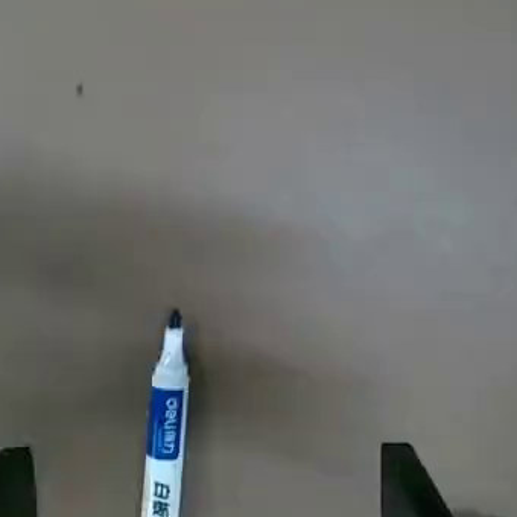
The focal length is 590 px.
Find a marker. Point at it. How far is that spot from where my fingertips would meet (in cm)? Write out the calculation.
Where the fingertips would meet: pixel (212, 449), depth ≈ 15.6 cm
Marker: pixel (163, 470), depth ≈ 22.9 cm
Forward = object depth - fingertip depth = 22.9 - 15.6 = 7.3 cm
Right of the fingertips ≈ -2.3 cm
Down from the fingertips ≈ 3.4 cm
Distance = √(forward² + right² + down²) = √(7.3² + (-2.3)² + 3.4²) = 8.4 cm
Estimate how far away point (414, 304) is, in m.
0.237
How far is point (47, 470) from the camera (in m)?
0.243
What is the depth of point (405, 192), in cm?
23.6
